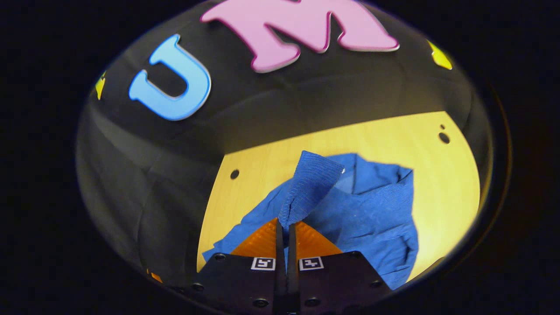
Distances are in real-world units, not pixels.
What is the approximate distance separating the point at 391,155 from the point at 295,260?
1.369 ft

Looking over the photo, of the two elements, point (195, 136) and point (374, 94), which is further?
point (195, 136)

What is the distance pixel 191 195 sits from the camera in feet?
2.414

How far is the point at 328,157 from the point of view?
1.330 ft

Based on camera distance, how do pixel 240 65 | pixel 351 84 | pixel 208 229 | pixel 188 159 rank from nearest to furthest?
1. pixel 240 65
2. pixel 351 84
3. pixel 208 229
4. pixel 188 159

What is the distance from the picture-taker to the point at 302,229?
0.357 ft

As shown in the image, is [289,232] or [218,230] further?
[218,230]

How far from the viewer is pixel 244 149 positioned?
2.152 ft

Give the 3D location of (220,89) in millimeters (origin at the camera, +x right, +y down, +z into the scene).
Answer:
(-162, -219, 306)

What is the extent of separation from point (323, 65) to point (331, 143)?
0.956ft

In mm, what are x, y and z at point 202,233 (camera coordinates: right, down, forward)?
(-356, 372, 478)

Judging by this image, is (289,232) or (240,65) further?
(240,65)

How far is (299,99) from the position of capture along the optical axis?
1.161 ft

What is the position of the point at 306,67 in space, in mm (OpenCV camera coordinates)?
(58, -241, 246)

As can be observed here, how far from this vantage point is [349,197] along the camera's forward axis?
0.928 ft

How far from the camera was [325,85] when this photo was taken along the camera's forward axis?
296mm

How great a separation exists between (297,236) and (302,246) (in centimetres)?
1.6

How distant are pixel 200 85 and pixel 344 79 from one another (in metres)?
0.374

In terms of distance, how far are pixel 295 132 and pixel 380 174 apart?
344 millimetres

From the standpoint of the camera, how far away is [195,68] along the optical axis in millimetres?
219

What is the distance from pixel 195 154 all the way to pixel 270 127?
0.473 meters

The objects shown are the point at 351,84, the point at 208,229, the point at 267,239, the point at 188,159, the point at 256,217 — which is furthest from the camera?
the point at 188,159

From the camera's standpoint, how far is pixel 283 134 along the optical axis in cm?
53.6
